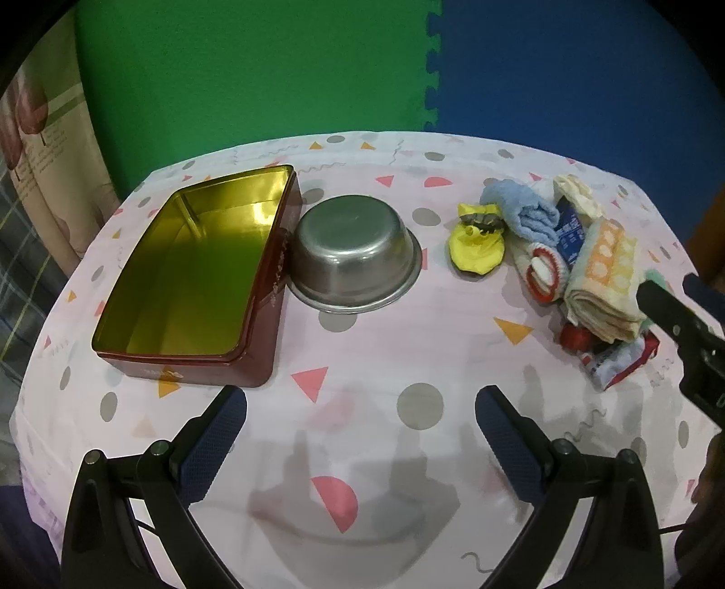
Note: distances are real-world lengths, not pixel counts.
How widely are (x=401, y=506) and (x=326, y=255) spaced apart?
0.185m

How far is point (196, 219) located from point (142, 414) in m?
0.259

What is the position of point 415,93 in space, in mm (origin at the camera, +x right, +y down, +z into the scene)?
(95, -374, 374)

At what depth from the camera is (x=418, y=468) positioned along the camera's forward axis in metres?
0.153

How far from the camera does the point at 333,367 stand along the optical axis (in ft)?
0.651

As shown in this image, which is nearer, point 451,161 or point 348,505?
point 348,505

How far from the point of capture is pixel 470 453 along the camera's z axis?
0.156 m

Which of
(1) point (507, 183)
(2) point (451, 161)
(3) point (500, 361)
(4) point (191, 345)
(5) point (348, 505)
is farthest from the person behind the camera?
(2) point (451, 161)

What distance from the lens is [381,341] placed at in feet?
0.684

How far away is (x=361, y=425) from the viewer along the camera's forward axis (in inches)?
6.78

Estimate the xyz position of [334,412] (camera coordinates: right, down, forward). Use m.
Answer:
(-0.018, 0.071, 0.178)

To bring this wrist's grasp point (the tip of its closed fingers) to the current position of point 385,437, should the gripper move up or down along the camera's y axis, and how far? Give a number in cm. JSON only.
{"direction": "down", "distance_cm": 4.9}

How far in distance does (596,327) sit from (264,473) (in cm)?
26.0

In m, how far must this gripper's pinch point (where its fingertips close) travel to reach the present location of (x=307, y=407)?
0.071

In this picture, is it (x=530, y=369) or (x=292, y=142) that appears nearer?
(x=530, y=369)

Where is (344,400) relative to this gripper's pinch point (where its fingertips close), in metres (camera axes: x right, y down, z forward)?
(-0.011, 0.028, 0.052)

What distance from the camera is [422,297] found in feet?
0.750

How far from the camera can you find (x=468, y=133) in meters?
0.420

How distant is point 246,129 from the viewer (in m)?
0.432

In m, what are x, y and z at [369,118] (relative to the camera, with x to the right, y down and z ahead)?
(0.016, -0.341, 0.418)

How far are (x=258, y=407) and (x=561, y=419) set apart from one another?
22.6cm

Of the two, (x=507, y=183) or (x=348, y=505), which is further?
(x=507, y=183)

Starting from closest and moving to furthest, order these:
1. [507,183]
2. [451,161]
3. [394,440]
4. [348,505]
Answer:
[348,505] < [394,440] < [507,183] < [451,161]

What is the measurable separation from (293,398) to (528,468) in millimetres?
158

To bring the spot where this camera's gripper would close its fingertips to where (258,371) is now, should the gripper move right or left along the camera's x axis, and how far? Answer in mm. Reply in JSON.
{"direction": "left", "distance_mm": 70}

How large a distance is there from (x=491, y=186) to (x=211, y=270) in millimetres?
307

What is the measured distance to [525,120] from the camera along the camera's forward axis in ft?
1.201
